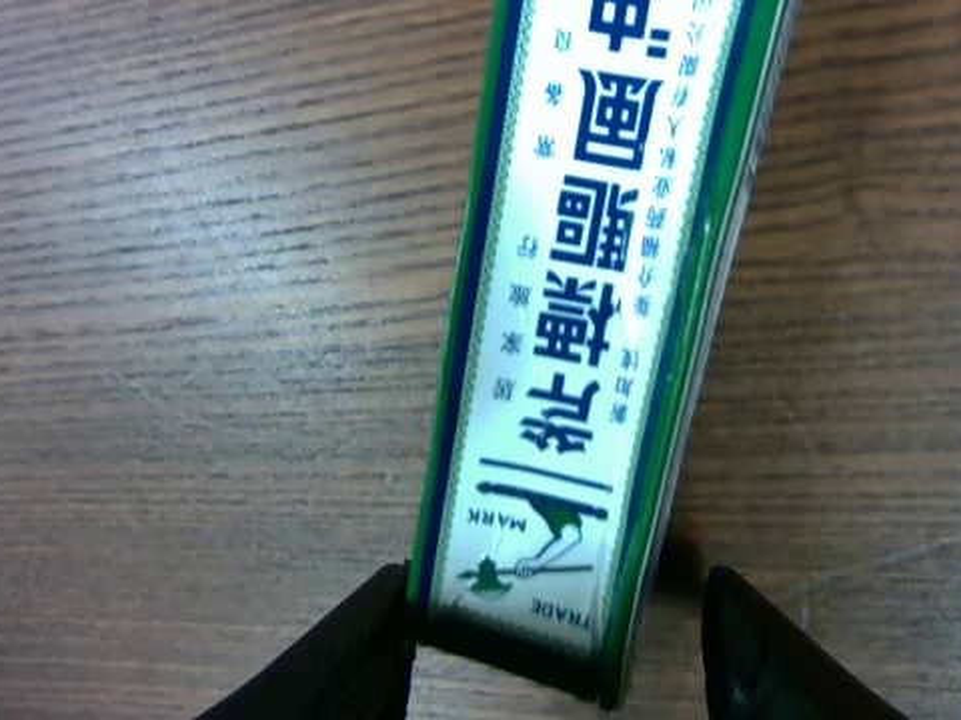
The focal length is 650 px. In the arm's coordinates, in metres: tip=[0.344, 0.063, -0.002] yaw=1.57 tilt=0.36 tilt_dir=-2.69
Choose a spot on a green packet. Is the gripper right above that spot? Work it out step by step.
Green packet: pixel (629, 81)
Spot straight below the gripper: (557, 596)
Gap right in the picture: about 0.010 m
Gap up in the picture: about 0.066 m
Picture right, in the arm's axes = (cos(yaw), sin(yaw)) = (cos(1.57), sin(1.57)) = (0.001, 1.000)
Picture up, in the arm's axes = (-sin(yaw), cos(yaw)) = (-1.000, 0.001)
Move = gap right * picture right + gap up * picture up = 0.010 * (0.001, 1.000) + 0.066 * (-1.000, 0.001) = (-0.066, 0.010) m
New position = tip + move = (0.344, 0.063) + (-0.066, 0.010) = (0.278, 0.073) m
Length of the move = sqrt((-0.066)^2 + 0.010^2) = 0.067 m
Lined up (within 0.02 m)? 0.067 >= 0.02, so no
